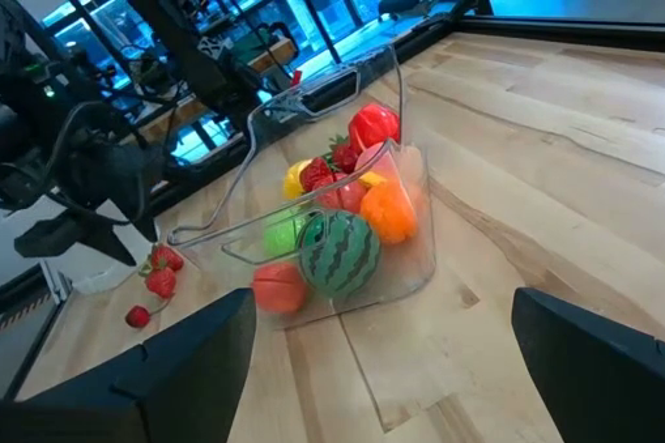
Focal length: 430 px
the striped green ball side-to-side offset from the gripper axis:
0.023 m left.
forward TCP travel left to the striped green ball:
0.167 m.
